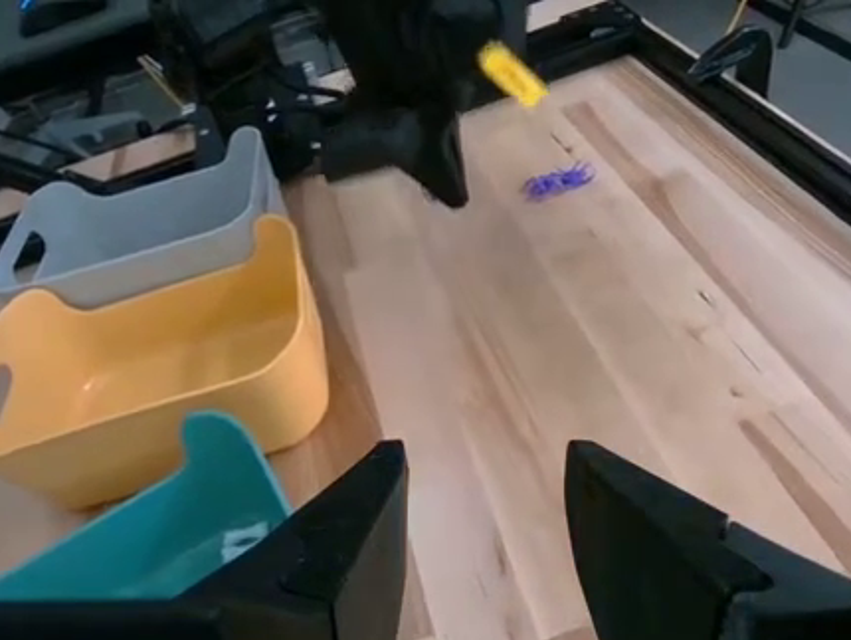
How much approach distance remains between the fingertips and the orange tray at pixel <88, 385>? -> 0.314 meters from the fingertips.
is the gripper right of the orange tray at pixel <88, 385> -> Yes
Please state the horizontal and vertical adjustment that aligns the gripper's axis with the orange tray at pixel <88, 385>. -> It's 0.255 meters left and 0.120 meters down in the gripper's frame.
